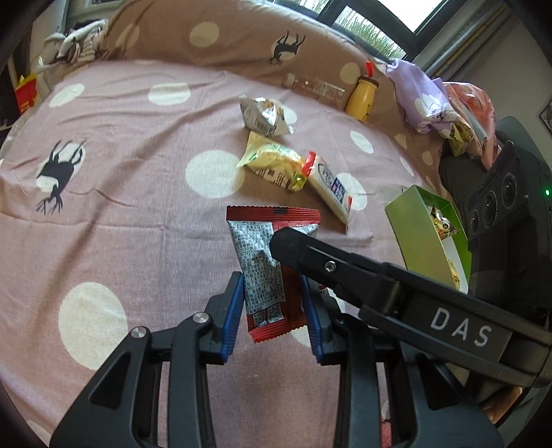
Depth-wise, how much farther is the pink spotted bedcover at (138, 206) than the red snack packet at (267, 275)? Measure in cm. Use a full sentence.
The extra depth of the pink spotted bedcover at (138, 206) over the red snack packet at (267, 275) is 4.7 cm.
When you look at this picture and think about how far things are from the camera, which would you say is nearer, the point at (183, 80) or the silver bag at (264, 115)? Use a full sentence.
Comparing how far the point at (183, 80) and the silver bag at (264, 115) are from the camera, the nearer is the silver bag at (264, 115).
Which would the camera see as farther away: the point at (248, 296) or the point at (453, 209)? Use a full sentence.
Checking the point at (248, 296) against the point at (453, 209), the farther from the camera turns out to be the point at (453, 209).
